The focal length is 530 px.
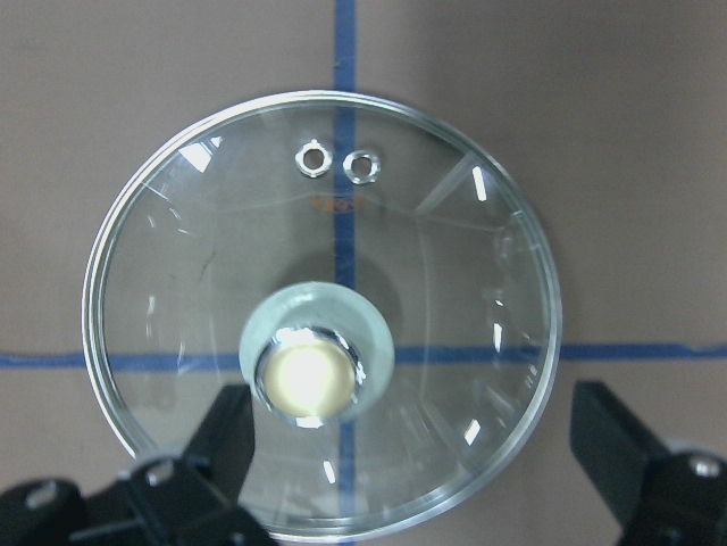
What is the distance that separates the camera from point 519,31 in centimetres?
27.0

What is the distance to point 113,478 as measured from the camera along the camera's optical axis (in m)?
0.320

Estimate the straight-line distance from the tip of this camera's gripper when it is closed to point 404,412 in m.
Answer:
0.163

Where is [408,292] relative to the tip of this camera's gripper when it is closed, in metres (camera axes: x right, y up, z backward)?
(0.009, 0.026, -0.141)

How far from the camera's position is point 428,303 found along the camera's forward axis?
0.301m

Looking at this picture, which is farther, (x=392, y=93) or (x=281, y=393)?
(x=392, y=93)

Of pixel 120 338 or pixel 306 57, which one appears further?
pixel 120 338

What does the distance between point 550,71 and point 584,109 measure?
27 mm

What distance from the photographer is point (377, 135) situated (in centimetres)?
28.1

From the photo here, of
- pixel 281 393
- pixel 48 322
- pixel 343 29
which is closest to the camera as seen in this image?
pixel 281 393

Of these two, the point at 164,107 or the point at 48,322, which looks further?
the point at 48,322

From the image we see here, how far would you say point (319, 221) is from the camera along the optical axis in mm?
290

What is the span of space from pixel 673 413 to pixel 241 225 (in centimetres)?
27.6

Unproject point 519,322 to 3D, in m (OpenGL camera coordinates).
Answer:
(0.084, -0.029, -0.304)

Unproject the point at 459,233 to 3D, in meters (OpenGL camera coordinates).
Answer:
(0.048, 0.021, -0.293)

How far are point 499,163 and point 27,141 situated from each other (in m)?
0.250

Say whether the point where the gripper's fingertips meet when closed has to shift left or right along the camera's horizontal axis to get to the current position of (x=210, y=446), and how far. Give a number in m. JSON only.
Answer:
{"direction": "left", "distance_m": 0.046}

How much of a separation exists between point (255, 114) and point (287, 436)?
185 millimetres

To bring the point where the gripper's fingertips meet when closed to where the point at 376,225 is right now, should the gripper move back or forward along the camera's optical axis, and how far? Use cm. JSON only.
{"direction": "forward", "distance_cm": 13.2}

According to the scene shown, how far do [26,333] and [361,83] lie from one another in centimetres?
23.4

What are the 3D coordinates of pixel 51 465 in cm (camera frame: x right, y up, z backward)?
(-19.2, -11.6, -31.7)

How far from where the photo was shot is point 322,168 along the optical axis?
0.284 meters

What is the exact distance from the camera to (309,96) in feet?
0.906

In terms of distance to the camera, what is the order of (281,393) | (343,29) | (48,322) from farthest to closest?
(48,322) → (343,29) → (281,393)

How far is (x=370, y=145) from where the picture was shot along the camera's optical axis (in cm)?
28.2

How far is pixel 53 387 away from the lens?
30.7 cm

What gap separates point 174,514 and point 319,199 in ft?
0.702
